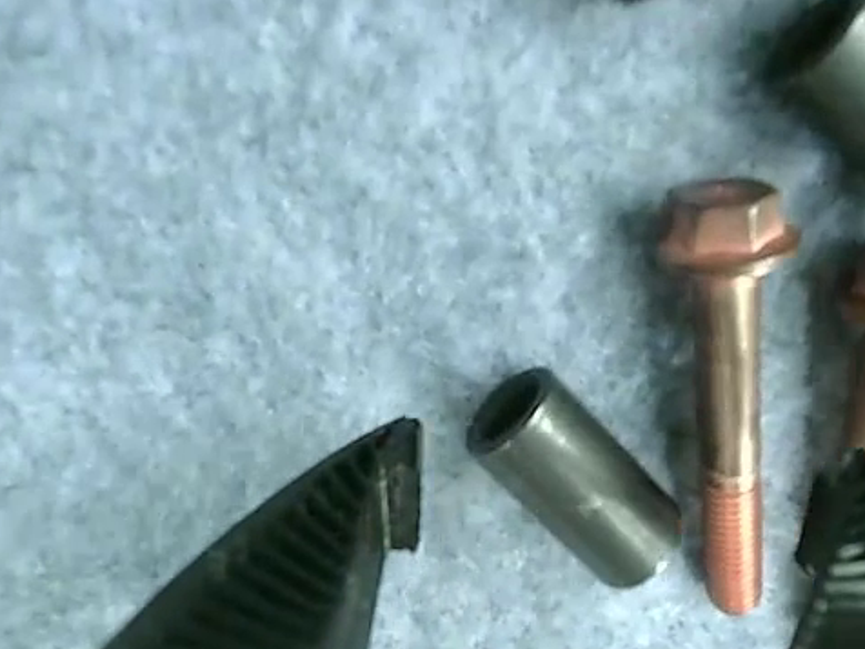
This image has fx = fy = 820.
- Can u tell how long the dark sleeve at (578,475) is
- 3.7 cm
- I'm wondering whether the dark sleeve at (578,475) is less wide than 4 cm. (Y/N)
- Y
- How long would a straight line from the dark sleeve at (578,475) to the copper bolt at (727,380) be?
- 2.7 cm
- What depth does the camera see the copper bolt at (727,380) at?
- 12.4 cm
